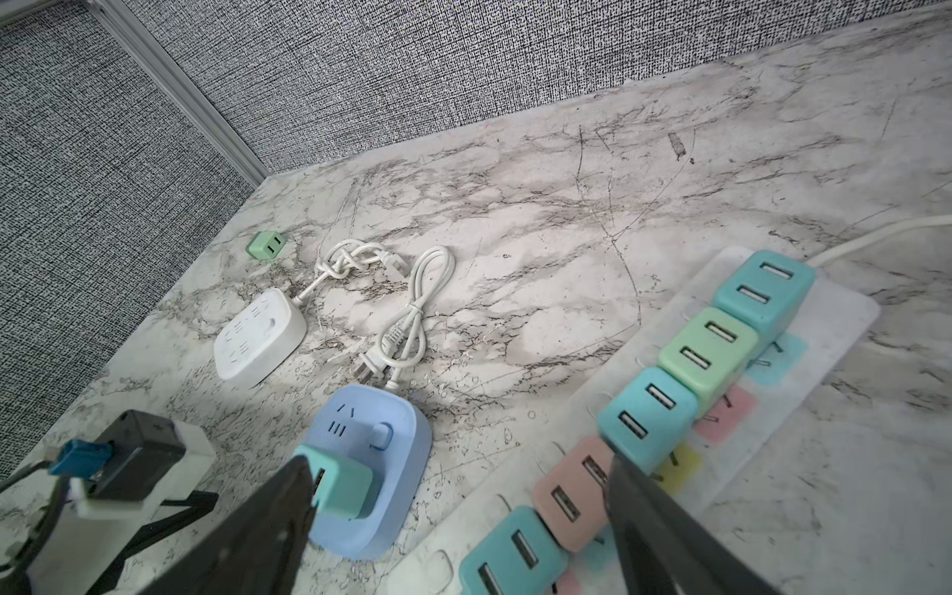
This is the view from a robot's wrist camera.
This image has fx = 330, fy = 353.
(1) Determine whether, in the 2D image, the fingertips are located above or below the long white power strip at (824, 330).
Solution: Below.
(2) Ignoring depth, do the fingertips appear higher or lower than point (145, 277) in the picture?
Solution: Lower.
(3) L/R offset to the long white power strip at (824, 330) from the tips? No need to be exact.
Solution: Right 20cm.
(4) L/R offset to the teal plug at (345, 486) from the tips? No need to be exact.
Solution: Left 7cm.
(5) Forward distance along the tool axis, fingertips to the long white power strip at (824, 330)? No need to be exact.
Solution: 9cm.
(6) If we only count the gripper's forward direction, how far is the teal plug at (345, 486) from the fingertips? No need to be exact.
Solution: 6cm.
